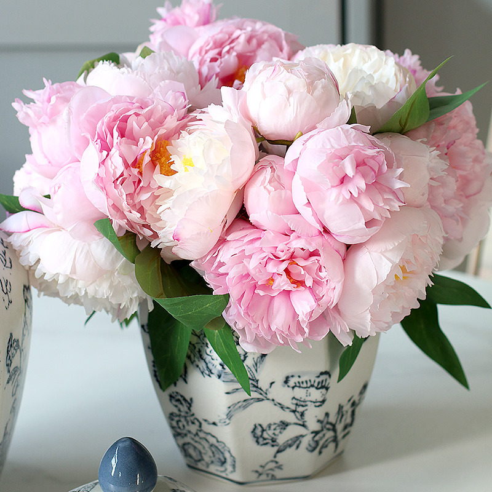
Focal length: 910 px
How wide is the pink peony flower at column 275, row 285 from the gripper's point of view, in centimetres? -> 10.2 centimetres
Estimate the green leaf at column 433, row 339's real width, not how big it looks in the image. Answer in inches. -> Just about 1.0 inches.
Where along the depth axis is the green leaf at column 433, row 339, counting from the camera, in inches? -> 32.1 inches or so.
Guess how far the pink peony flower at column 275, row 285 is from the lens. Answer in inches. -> The camera is 24.8 inches from the pink peony flower at column 275, row 285.
